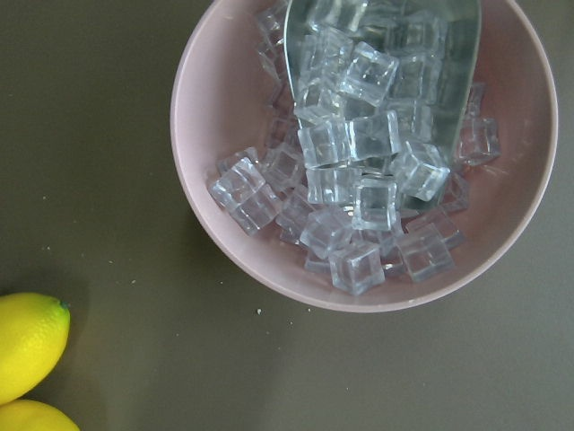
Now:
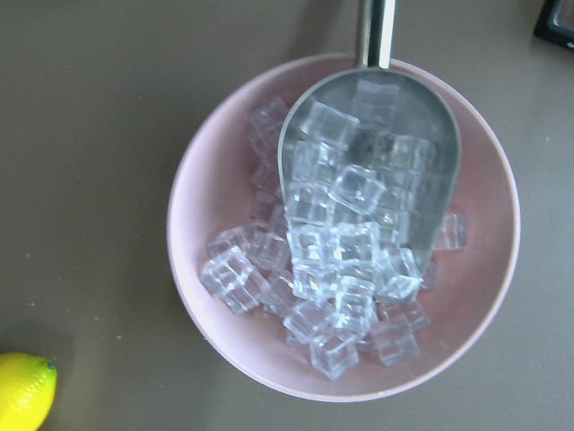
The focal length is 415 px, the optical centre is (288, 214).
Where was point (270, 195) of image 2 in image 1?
[284, 119]
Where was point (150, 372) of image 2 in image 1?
[165, 317]
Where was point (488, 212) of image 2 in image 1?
[523, 101]
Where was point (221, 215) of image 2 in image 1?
[232, 136]
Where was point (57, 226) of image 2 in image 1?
[72, 168]
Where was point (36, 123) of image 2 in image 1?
[52, 67]
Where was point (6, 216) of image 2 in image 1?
[23, 161]
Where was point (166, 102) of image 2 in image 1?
[177, 38]
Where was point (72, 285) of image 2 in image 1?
[86, 228]
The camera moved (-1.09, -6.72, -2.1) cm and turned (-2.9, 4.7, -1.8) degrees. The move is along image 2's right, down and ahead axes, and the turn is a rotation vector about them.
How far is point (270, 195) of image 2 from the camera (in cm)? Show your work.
In image 1: (284, 119)
Lens distortion: small
Corrected for the turn = (284, 119) rotated by (2.9, -4.7, 1.8) degrees = (253, 96)
Shift in y = 96 − 195 = -99 px
Pixels from centre = 96 − 214 = -118 px
Depth = (focal length × move down − pixels from centre × move ahead) ÷ shift = (415 × (-6.72) − (-118) × (-2.1)) ÷ (-99) = (-2788.8 − 247.8) ÷ (-99) = -3036.6 ÷ (-99) = 30.7 cm
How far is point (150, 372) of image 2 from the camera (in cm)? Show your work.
In image 1: (165, 317)
Lens distortion: small
Corrected for the turn = (165, 317) rotated by (2.9, -4.7, 1.8) degrees = (126, 293)
Shift in y = 293 − 372 = -79 px
Pixels from centre = 293 − 214 = 79 px
Depth = (focal length × move down − pixels from centre × move ahead) ÷ shift = (415 × (-6.72) − 79 × (-2.1)) ÷ (-79) = (-2788.8 − (-165.9)) ÷ (-79) = -2622.9 ÷ (-79) = 33.2 cm
